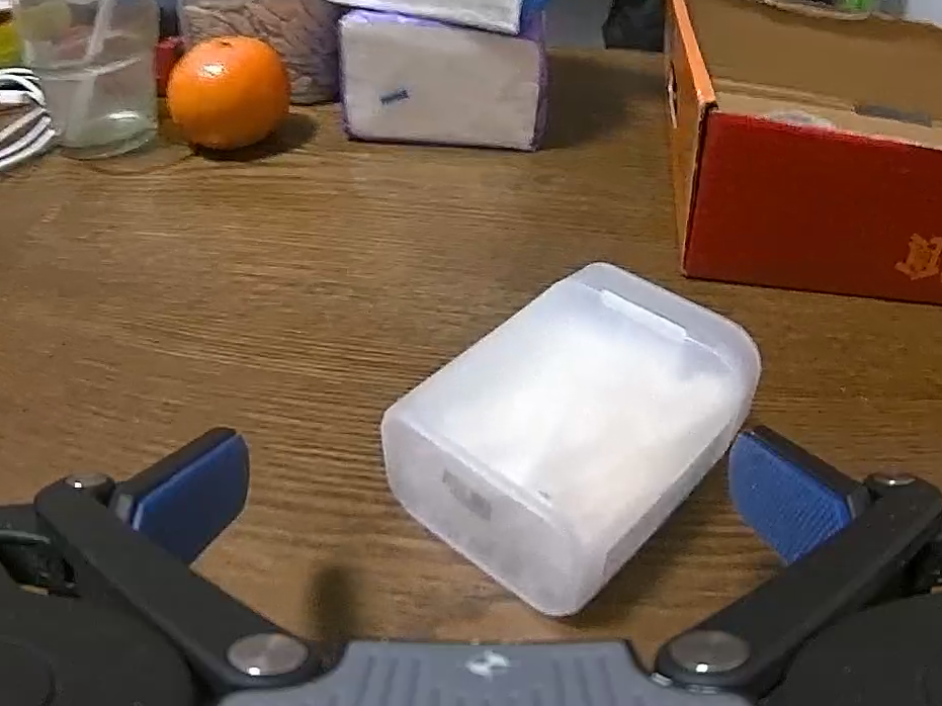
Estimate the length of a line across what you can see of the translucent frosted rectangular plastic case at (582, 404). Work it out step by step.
Physical size ≈ 9.1 cm
Endpoints: (450, 549), (681, 296)
Size in the image = √((681 − 450)² + (549 − 296)²) = 343 px
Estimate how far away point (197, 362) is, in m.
0.24
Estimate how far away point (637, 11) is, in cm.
139.6
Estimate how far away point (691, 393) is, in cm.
18.4
